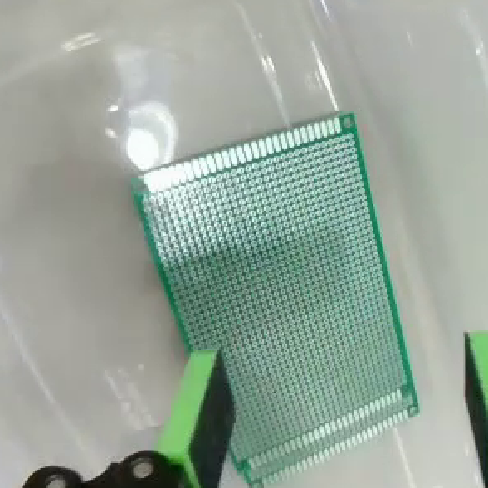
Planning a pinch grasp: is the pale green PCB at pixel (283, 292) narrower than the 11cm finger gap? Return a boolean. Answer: true
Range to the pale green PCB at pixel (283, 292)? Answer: 8.6in
